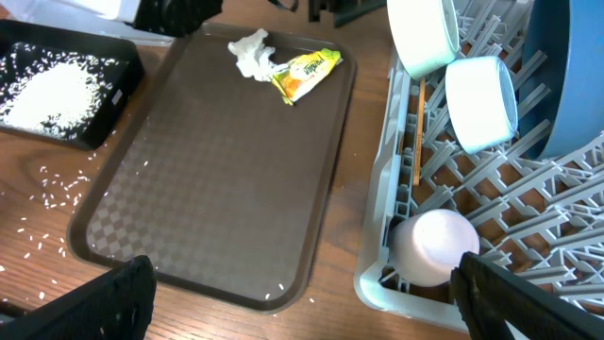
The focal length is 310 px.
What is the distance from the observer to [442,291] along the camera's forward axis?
337mm

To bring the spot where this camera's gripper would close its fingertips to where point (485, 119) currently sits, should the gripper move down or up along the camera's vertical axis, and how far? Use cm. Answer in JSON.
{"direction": "up", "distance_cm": 8.6}

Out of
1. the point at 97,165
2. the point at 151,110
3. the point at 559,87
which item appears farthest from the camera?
the point at 151,110

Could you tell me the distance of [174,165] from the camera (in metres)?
0.415

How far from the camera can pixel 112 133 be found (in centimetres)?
44.2

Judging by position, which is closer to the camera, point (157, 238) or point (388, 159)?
point (388, 159)

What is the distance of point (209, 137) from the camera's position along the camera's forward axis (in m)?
0.432

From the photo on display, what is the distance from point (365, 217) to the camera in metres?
0.375

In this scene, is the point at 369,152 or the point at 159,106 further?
the point at 159,106

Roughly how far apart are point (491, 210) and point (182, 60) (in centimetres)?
48.9

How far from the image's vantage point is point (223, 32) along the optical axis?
0.517 meters

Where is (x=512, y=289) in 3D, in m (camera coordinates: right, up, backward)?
(0.049, -0.028, -0.070)

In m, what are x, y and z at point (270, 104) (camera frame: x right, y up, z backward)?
(-0.043, 0.095, -0.454)

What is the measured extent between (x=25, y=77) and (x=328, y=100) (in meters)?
0.488

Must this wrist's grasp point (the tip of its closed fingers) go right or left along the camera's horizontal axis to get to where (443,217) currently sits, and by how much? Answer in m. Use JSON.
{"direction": "right", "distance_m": 0.131}

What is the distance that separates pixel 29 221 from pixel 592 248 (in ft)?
2.219

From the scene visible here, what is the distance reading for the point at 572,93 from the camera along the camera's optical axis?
25.7cm

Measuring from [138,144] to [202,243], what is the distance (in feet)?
0.578

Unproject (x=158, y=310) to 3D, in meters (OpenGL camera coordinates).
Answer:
(-0.158, -0.158, -0.340)

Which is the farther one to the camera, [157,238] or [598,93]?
[157,238]

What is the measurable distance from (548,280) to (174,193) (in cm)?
44.0

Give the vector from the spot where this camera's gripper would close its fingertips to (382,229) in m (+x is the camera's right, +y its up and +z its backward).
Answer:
(0.076, -0.021, -0.183)

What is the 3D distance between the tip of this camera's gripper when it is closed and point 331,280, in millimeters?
274

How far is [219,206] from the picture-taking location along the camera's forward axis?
15.31 inches

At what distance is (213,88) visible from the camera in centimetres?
47.0

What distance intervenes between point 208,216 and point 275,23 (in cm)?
35.5

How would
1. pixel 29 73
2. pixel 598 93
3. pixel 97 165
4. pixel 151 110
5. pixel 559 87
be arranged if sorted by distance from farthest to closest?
pixel 29 73
pixel 151 110
pixel 97 165
pixel 559 87
pixel 598 93
